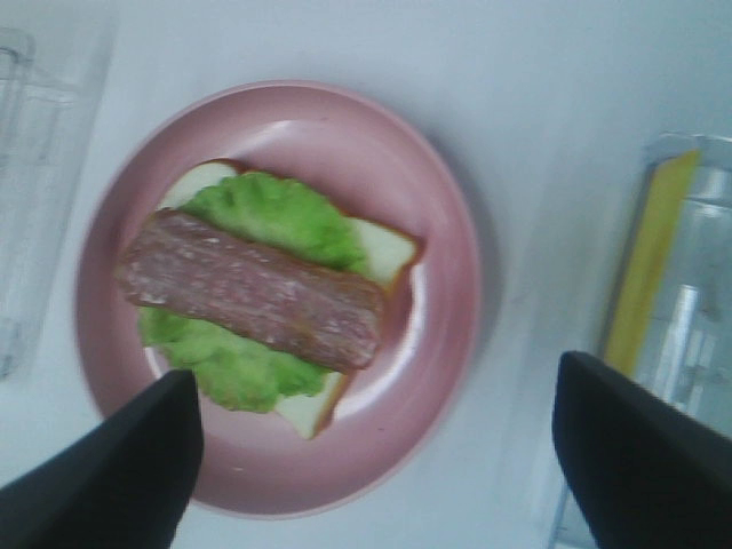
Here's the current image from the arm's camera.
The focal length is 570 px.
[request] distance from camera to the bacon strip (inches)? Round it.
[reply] 11
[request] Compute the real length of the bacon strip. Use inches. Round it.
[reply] 5
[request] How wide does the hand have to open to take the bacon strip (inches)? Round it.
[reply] 2
